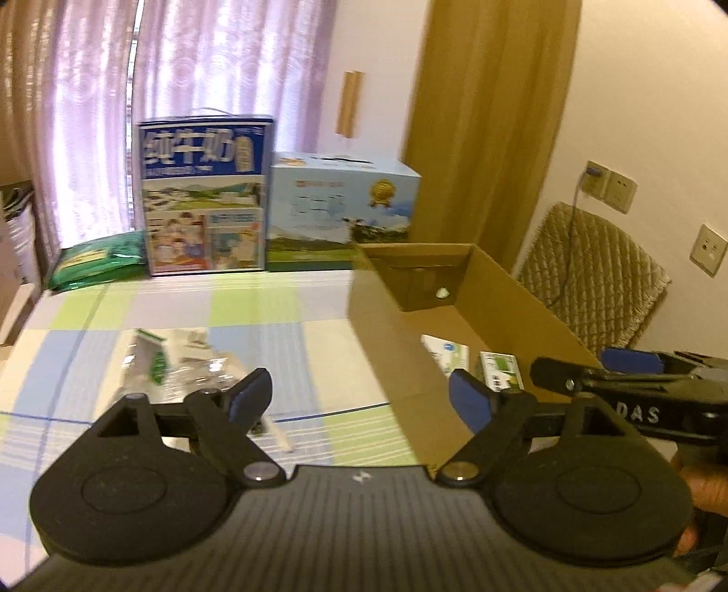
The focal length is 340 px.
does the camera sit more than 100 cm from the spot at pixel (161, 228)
no
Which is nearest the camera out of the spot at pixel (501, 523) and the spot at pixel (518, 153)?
spot at pixel (501, 523)
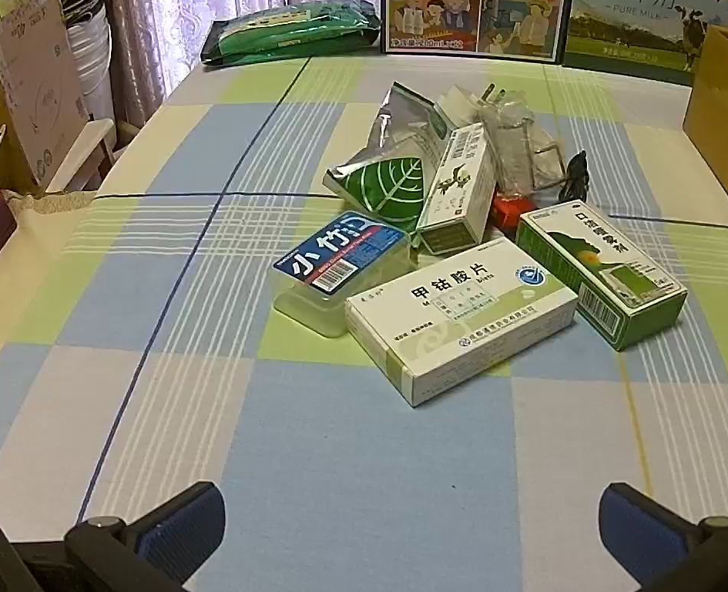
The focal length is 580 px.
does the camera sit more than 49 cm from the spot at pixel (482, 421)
no
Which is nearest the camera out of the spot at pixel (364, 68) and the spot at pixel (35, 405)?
spot at pixel (35, 405)
